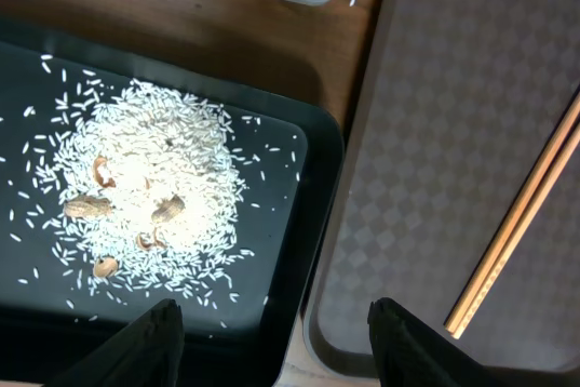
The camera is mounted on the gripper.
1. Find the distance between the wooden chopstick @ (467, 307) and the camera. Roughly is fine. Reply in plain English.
Roughly 28 cm.
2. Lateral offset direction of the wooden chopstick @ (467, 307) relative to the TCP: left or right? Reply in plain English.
Right for the wooden chopstick @ (467, 307).
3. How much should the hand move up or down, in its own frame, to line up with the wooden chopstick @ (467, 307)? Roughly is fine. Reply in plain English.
Go 13 cm down.
